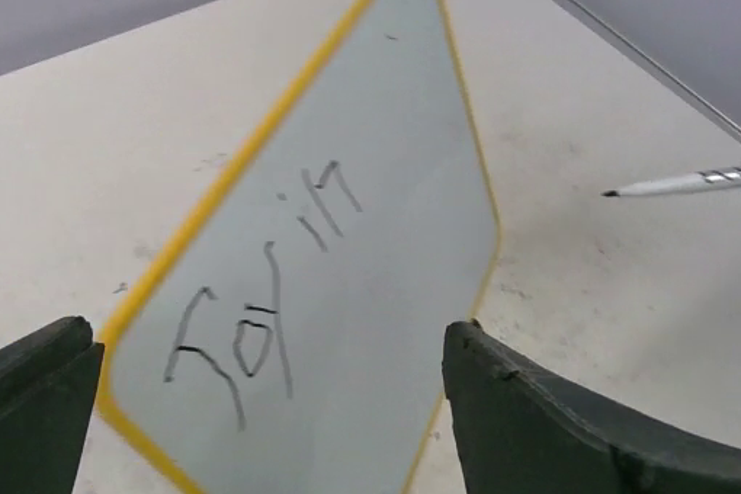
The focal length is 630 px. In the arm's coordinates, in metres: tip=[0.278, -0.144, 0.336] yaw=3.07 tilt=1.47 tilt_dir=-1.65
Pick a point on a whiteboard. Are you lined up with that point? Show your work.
Whiteboard: at (275, 331)
Where the gripper would land if lowered vertically: (231, 488)
Offset right in the image ≈ 0.015 m
Offset up in the image ≈ 0.067 m
Image right, in the arm's axes = (cos(yaw), sin(yaw)) = (cos(3.07), sin(3.07)) = (-0.997, 0.072)
Image up, in the arm's axes = (-sin(yaw), cos(yaw)) = (-0.072, -0.997)
Move = offset right × image right + offset up × image up = 0.015 × (-0.997, 0.072) + 0.067 × (-0.072, -0.997) = (-0.020, -0.066) m
Goal = tip + move = (0.278, -0.144) + (-0.020, -0.066) = (0.258, -0.210) m
Distance to move = √((-0.020)² + (-0.066)²) = 0.069 m
Lined up (within 0.02 m)? 0.069 ≥ 0.02, so no
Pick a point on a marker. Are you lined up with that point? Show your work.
Marker: at (724, 179)
Where the gripper would land if lowered vertically: (231, 488)
Offset right in the image ≈ 0.225 m
Offset up in the image ≈ 0.134 m
Image right, in the arm's axes = (cos(yaw), sin(yaw)) = (cos(3.07), sin(3.07)) = (-0.997, 0.072)
Image up, in the arm's axes = (-sin(yaw), cos(yaw)) = (-0.072, -0.997)
Move = offset right × image right + offset up × image up = 0.225 × (-0.997, 0.072) + 0.134 × (-0.072, -0.997) = (-0.234, -0.117) m
Goal = tip + move = (0.278, -0.144) + (-0.234, -0.117) = (0.044, -0.261) m
Distance to move = √((-0.234)² + (-0.117)²) = 0.262 m
Lined up (within 0.02 m)? 0.262 ≥ 0.02, so no
